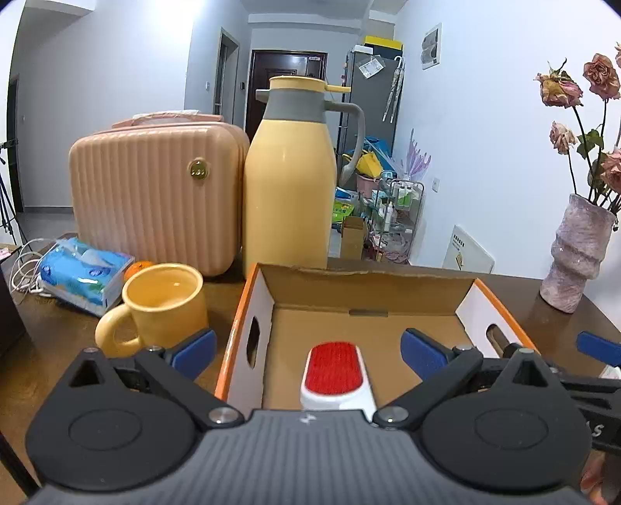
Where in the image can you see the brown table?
(46, 349)

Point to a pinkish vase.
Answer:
(578, 253)

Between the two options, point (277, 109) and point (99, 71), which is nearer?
point (277, 109)

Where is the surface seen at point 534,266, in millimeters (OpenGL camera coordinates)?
(800, -25, -804)

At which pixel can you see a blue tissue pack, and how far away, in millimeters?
(83, 274), 307 millimeters

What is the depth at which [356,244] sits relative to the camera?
84.75 inches

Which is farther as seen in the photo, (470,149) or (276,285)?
(470,149)

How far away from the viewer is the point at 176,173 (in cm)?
35.8

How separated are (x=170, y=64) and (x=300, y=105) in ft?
8.376

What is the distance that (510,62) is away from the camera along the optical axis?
32.06 inches

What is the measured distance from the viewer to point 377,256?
215.6 centimetres

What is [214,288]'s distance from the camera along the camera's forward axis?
1.421 feet

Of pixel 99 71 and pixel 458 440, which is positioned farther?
pixel 99 71

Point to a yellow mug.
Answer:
(165, 301)

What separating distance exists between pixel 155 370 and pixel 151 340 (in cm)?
23.7

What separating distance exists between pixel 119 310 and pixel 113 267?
13.0 centimetres

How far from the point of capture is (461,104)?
1.328 metres

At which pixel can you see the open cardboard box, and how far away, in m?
(369, 285), 0.392 m

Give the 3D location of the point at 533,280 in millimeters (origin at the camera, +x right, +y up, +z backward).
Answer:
(558, -53, -562)

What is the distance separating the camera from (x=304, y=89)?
1.110 feet

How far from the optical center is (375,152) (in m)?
2.446

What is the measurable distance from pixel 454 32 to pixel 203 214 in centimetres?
194.3

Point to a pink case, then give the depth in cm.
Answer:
[155, 186], 36.5 cm
